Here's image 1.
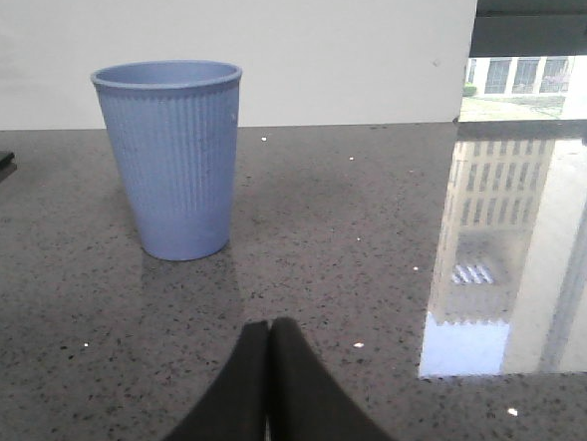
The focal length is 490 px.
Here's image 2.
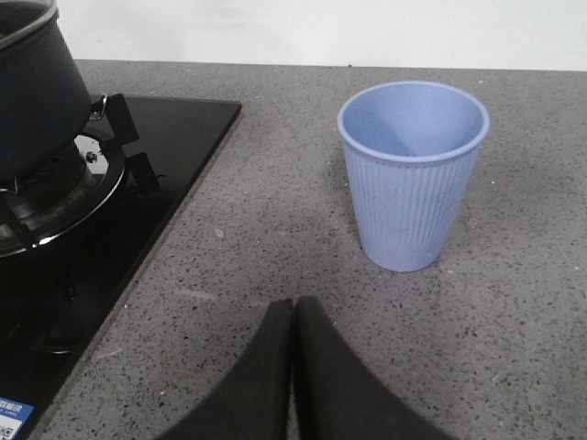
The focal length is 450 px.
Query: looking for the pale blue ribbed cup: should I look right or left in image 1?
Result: left
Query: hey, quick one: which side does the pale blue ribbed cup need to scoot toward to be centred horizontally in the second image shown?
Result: left
